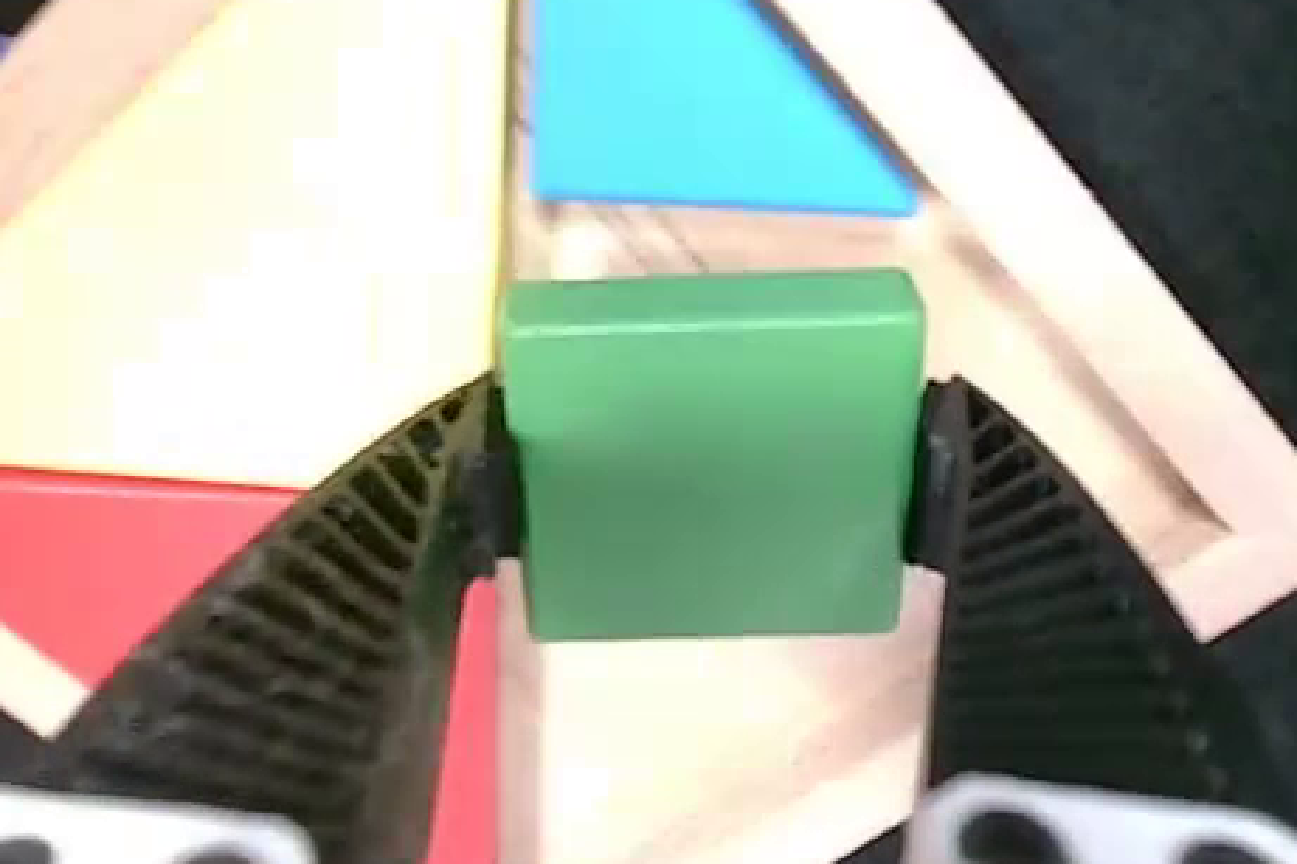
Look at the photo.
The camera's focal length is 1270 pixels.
How far should the jaws open to grab the green square? In cm, please. No need to be exact. Spell it out.

four centimetres

Range to the green square? In cm, please. No need to be exact. Spell it out.

twelve centimetres

how far is the light blue triangle at column 654, row 52 from the red triangle at column 94, row 558 in real life
In cm, please. No need to be exact. Spell it out.

eight centimetres

What is the depth value of the yellow triangle at column 263, row 246? In cm, please. No need to be exact. Spell it out.

twelve centimetres

